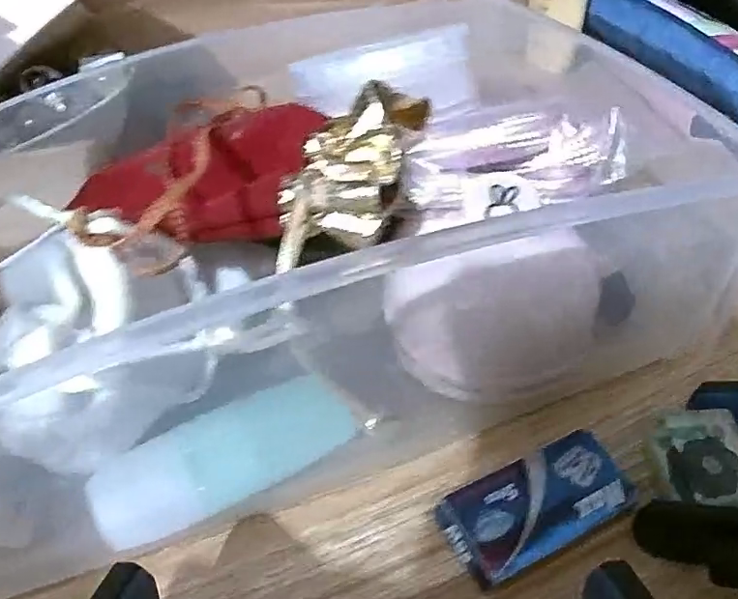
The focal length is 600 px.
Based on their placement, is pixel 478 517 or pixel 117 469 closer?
pixel 117 469

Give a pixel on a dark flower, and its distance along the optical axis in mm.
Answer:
(701, 460), 134 mm

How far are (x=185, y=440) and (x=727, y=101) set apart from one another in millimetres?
304

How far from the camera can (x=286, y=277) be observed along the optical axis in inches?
3.76

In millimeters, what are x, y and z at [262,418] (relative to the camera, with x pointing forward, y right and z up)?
(116, -21, -23)

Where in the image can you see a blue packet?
(532, 507)

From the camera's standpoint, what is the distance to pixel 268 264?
0.145m

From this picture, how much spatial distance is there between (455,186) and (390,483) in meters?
0.078

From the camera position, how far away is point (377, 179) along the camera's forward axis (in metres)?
0.138

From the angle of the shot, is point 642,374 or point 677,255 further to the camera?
point 642,374

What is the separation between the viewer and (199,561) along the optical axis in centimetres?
13.3

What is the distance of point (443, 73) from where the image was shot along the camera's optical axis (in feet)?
0.593

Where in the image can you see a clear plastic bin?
[5, 412]

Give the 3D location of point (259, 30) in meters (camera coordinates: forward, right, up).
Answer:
(0.208, -0.041, 0.104)

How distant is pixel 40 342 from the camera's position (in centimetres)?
12.1

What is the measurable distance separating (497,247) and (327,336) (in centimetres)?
3.5

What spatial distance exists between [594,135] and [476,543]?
0.114 metres

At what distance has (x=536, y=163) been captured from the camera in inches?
6.03

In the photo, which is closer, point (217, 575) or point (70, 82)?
point (217, 575)

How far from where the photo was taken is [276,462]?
12.9cm
